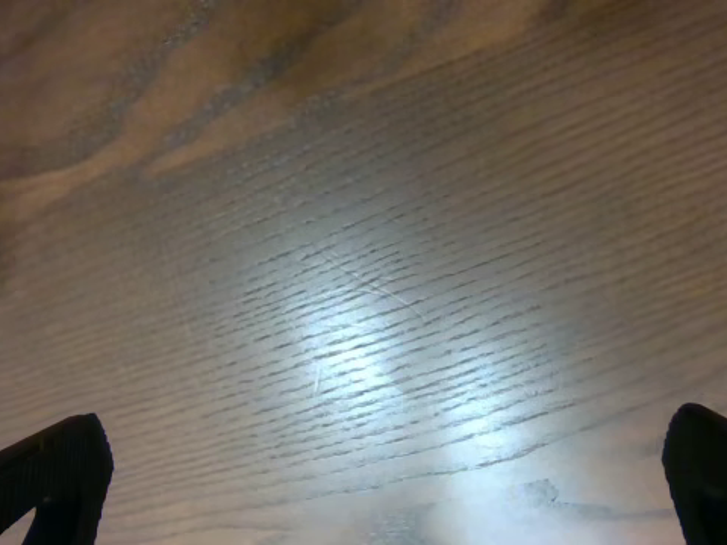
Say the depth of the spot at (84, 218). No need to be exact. The distance between the lens and the spot at (84, 218) is 19cm.
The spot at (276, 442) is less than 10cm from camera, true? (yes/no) no
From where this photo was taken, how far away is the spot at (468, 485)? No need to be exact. From the lens, the spot at (468, 485) is about 22cm away.
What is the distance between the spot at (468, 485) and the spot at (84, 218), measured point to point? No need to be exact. The straight-line distance between the spot at (468, 485) and the spot at (84, 218) is 20cm.
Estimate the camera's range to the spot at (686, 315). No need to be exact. From the lens, the spot at (686, 315) is about 18cm away.
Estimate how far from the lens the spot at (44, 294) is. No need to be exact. Looking through the camera, the spot at (44, 294) is about 21cm away.
